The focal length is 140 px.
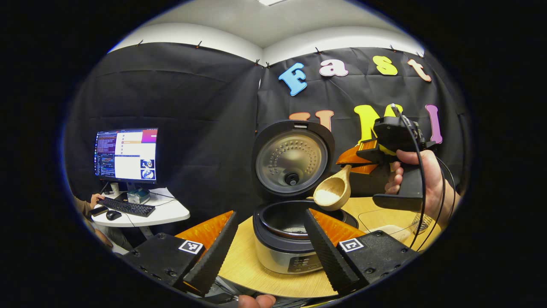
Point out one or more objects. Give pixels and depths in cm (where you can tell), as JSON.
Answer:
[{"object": "wooden spoon", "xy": [333, 194]}, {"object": "rice cooker", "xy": [290, 239], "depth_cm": 18.7}]

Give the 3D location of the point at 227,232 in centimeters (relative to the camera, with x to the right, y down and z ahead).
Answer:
(-4.1, 7.9, 9.9)

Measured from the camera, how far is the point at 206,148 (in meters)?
0.819

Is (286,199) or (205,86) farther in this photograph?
(205,86)

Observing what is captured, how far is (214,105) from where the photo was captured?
82.0cm

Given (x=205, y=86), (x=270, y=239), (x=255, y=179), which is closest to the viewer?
(x=270, y=239)

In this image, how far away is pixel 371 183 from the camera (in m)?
0.624

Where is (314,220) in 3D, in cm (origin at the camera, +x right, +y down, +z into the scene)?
(4.1, 7.2, 11.2)

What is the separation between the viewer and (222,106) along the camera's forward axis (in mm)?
864

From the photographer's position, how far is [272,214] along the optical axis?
320mm

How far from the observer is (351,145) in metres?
0.684

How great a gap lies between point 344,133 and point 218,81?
0.939 metres

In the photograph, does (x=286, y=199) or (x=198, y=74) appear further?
(x=198, y=74)

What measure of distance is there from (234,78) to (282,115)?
52.3 centimetres

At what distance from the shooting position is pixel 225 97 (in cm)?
86.8

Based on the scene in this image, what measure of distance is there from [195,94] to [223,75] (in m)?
0.292

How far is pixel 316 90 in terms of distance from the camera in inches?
31.78

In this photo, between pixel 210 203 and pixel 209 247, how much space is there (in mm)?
904
